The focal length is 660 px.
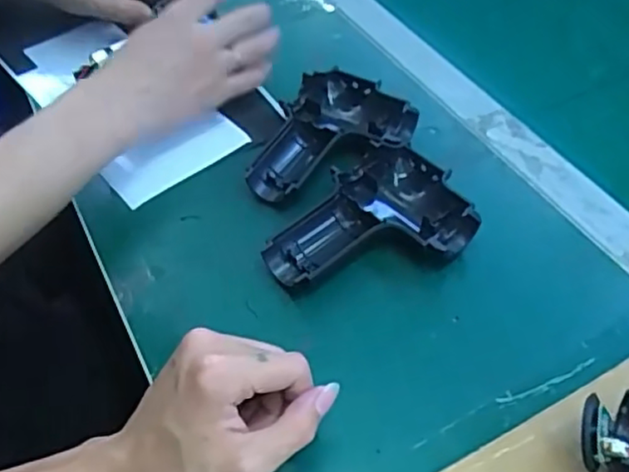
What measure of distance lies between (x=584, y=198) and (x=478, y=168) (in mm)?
79

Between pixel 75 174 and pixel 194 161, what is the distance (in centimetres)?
10.4

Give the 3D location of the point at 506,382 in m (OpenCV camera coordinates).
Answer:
(0.111, 0.084, 0.381)

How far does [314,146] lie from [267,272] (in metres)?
0.128

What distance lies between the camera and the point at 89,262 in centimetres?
57.5

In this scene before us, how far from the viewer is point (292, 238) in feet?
1.430

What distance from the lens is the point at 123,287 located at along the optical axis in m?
0.435

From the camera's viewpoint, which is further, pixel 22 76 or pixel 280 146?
pixel 22 76

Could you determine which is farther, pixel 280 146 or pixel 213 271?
pixel 280 146

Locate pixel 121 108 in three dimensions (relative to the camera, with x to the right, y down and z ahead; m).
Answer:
(-0.136, -0.090, 0.460)

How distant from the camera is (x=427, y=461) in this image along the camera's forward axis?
0.354 metres

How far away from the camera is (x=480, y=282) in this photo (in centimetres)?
42.9

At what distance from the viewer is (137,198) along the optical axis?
47.9 cm

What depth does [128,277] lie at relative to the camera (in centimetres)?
44.3

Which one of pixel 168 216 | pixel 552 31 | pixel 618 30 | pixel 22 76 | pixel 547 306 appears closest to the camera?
pixel 547 306

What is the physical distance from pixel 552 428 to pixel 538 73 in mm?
889

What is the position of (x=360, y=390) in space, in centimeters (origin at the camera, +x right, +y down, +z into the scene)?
(2.7, 8.9, 38.5)

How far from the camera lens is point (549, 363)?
390 millimetres

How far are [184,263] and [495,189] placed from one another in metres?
0.230

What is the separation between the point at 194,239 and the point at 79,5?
0.283m

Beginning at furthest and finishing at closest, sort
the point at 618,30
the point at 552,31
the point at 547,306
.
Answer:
1. the point at 552,31
2. the point at 618,30
3. the point at 547,306

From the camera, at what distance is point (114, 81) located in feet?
1.521

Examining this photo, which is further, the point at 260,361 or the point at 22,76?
the point at 22,76
